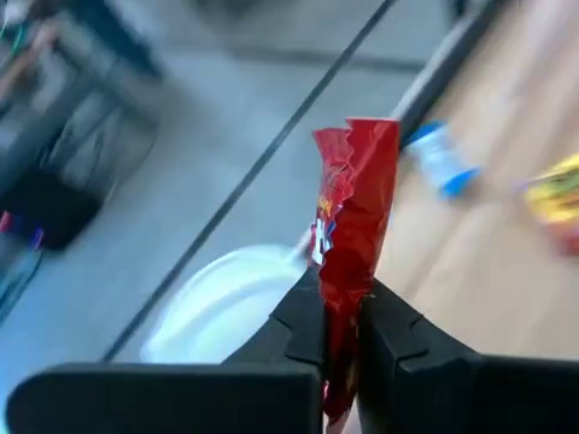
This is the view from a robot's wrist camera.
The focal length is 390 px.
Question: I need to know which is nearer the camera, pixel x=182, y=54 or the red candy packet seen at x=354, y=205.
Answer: the red candy packet seen at x=354, y=205

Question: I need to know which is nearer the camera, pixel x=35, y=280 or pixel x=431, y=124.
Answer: pixel x=431, y=124

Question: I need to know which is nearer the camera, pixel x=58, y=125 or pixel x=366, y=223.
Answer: pixel x=366, y=223

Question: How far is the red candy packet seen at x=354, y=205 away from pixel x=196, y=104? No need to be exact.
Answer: 10ft

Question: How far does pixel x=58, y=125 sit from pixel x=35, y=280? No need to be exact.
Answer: 3ft

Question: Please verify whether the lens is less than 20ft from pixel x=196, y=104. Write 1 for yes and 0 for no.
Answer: 1

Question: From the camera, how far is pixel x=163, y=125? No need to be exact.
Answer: 9ft

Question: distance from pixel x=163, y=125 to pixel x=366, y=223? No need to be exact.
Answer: 10ft

